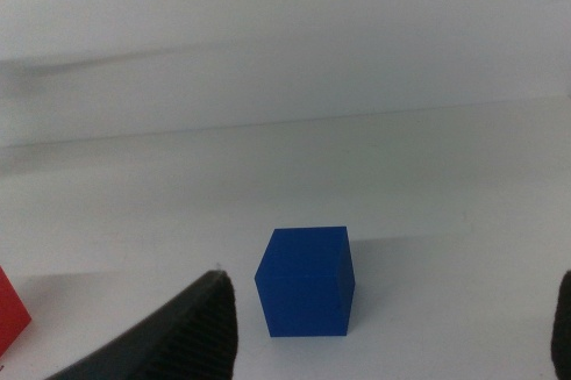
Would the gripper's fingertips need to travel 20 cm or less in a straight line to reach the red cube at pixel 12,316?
nope
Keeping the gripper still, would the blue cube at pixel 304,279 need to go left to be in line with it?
nope
